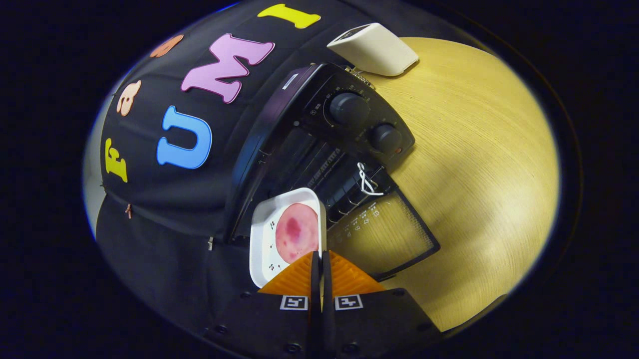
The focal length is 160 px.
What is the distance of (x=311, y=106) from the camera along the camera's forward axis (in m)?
0.129

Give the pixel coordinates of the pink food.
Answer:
(296, 233)

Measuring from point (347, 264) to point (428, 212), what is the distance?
0.468ft

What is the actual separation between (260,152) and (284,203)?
89mm

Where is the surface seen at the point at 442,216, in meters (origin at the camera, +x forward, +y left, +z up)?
(0.166, -0.152, -0.045)

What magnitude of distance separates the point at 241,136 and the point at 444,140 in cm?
72.5

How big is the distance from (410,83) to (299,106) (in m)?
0.314

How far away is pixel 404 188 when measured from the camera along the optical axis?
0.226 m

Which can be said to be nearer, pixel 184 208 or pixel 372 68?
pixel 372 68

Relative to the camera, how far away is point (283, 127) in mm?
137

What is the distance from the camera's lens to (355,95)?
0.401 ft

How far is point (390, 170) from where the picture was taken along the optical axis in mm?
242

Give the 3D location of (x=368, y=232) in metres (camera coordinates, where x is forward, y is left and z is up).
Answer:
(0.250, -0.072, -0.086)

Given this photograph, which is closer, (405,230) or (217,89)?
(405,230)

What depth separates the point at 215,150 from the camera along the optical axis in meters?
0.627

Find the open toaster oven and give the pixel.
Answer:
(320, 144)

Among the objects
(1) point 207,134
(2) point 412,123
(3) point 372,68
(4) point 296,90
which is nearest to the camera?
(4) point 296,90

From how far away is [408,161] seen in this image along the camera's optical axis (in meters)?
0.231

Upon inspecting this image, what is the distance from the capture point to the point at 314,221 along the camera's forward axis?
0.547 feet

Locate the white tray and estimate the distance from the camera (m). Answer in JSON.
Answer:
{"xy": [263, 239], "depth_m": 0.226}
